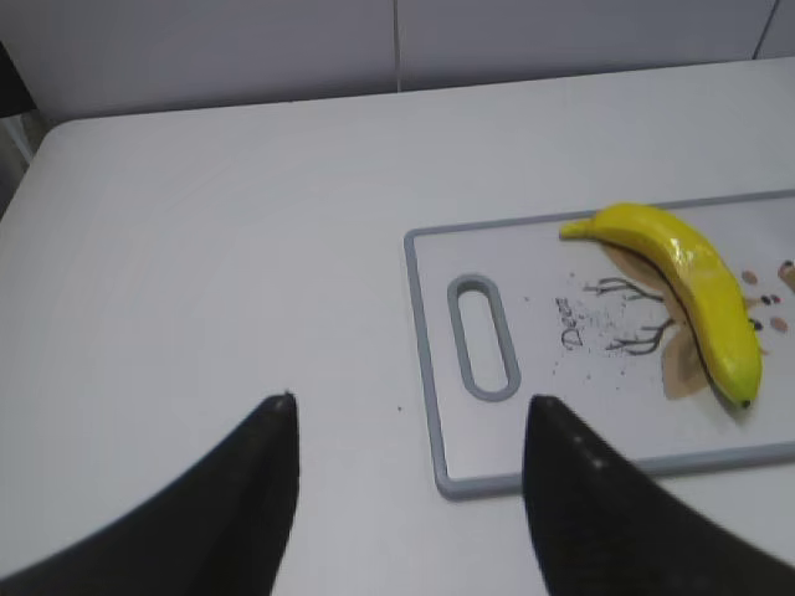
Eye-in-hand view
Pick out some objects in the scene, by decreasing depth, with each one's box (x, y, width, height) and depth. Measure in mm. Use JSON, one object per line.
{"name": "white cutting board", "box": [406, 197, 389, 288], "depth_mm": 450}
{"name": "yellow banana", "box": [560, 204, 201, 203], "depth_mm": 429}

